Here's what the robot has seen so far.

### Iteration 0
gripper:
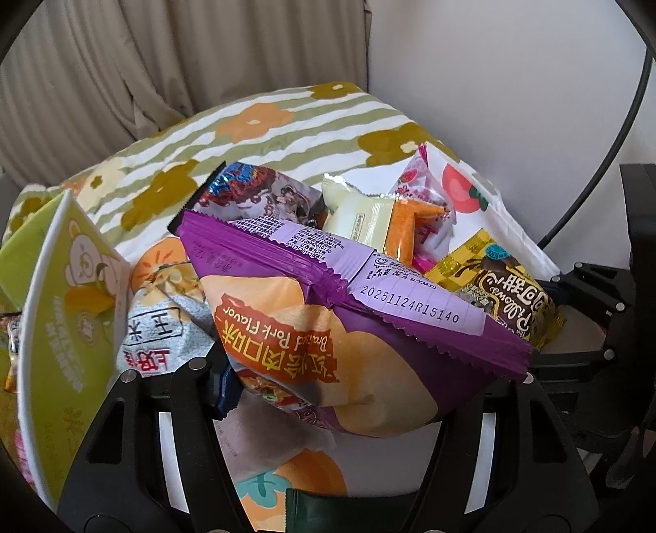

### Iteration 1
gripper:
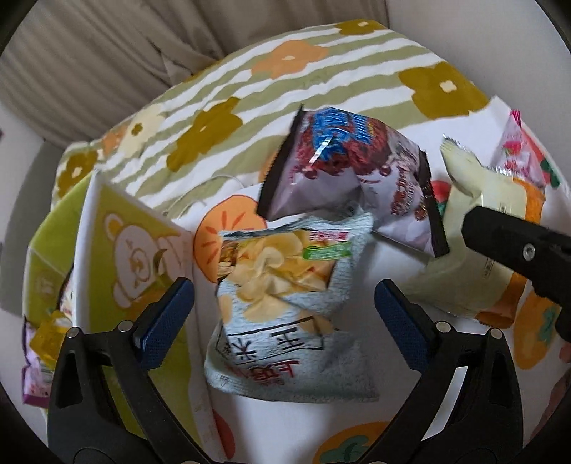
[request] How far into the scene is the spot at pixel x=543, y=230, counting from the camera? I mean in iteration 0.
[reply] ~20.8 inches
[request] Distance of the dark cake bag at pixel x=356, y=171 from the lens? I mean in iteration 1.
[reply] ~4.5 inches
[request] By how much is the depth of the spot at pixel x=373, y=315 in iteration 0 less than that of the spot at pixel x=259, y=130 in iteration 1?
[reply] 17.6 inches
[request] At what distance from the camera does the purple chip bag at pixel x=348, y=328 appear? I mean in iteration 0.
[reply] ~2.6 inches
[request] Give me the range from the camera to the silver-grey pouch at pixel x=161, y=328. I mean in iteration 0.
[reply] ~4.8 inches
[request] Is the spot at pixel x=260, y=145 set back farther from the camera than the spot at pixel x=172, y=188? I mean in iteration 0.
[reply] yes
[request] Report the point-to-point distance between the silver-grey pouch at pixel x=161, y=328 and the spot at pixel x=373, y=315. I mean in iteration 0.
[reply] ~5.1 inches
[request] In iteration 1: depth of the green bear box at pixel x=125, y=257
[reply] ~4.4 inches
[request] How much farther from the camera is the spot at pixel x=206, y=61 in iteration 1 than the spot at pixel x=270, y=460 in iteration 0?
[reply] 28.5 inches
